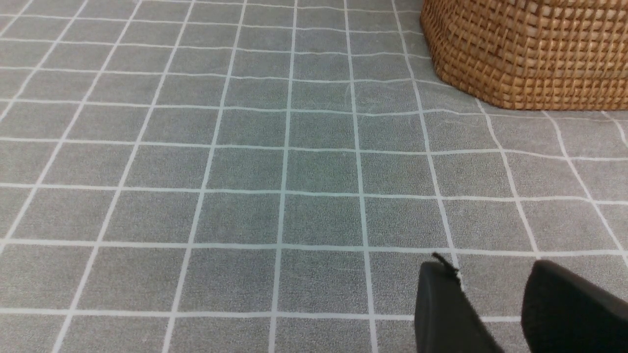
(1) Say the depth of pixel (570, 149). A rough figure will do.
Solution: 0.31 meters from the camera.
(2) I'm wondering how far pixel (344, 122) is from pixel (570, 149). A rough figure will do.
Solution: I'd say 0.16 meters.
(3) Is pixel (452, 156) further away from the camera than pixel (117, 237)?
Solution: Yes.
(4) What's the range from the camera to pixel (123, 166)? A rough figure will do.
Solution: It's about 0.27 meters away.
